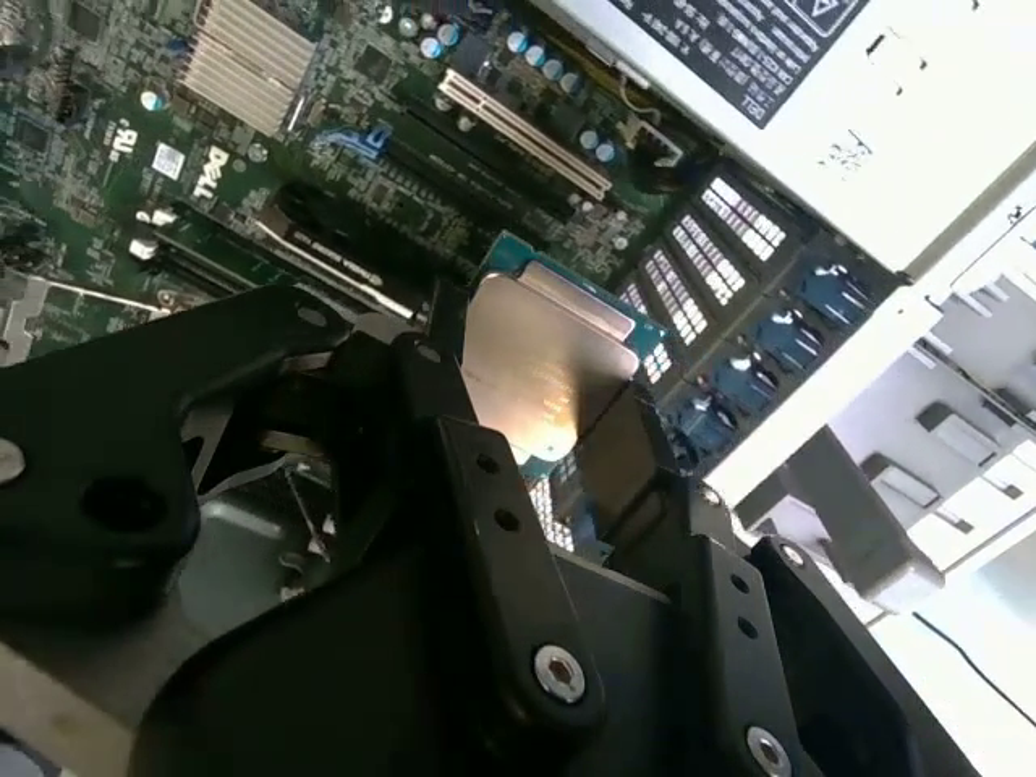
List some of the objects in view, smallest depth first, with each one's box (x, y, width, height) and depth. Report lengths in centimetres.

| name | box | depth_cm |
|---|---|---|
| silver metal heatsink | [181, 0, 135, 136] | 26.5 |
| green computer motherboard | [0, 0, 714, 361] | 29.0 |

